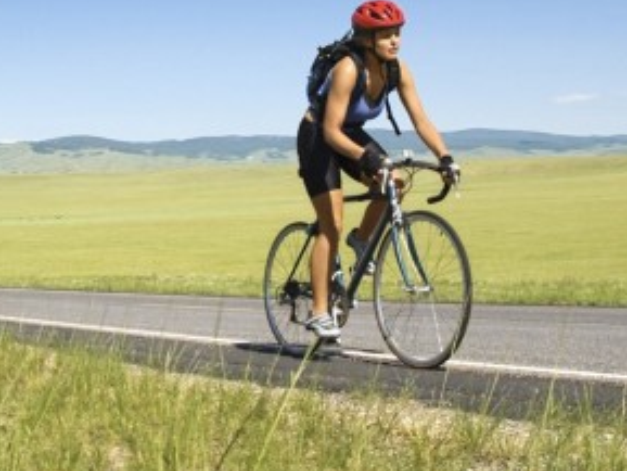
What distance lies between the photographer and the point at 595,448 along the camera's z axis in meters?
3.48

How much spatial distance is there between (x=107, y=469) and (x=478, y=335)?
5.77 metres

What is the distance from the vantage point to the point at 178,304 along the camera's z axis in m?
13.5

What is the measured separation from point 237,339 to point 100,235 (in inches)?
1899

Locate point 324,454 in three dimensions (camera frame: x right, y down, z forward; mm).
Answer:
(30, 790, 3467)

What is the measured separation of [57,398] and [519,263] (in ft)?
90.1

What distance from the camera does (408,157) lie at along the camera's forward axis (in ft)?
20.6

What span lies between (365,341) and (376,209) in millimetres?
1896

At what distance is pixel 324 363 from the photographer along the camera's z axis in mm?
6886

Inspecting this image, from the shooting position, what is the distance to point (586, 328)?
946 centimetres

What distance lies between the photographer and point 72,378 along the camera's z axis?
489 cm

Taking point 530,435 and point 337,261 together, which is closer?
point 530,435

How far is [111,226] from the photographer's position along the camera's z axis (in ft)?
212

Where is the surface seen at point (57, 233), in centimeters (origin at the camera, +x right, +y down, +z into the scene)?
(-1672, -7, 5935)

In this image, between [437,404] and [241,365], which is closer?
[437,404]

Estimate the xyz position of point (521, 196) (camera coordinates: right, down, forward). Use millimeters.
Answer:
(17198, -3387, 82124)

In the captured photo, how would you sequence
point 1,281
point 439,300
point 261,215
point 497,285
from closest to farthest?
point 439,300
point 497,285
point 1,281
point 261,215

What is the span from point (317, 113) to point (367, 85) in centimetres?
46

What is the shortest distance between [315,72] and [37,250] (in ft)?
135

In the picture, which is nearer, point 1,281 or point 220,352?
point 220,352

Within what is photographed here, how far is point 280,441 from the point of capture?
146 inches

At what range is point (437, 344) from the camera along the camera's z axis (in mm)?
6784

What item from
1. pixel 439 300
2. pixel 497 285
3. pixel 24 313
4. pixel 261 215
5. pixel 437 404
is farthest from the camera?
pixel 261 215
